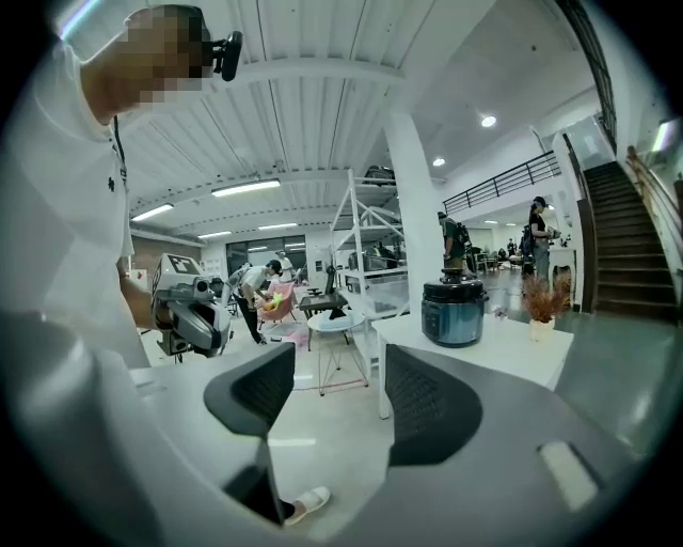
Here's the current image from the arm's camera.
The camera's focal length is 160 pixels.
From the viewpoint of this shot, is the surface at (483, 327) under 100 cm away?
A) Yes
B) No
A
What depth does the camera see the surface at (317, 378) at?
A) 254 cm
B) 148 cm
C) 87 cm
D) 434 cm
B
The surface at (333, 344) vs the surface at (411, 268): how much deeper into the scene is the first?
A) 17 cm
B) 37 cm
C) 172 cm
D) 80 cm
D
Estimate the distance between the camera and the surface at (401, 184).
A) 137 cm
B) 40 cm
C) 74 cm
A
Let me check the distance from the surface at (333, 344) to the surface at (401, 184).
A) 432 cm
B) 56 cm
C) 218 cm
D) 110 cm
C
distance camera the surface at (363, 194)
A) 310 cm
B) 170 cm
B
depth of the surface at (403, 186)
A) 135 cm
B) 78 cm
A
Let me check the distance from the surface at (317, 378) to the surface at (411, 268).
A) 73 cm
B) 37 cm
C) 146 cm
C
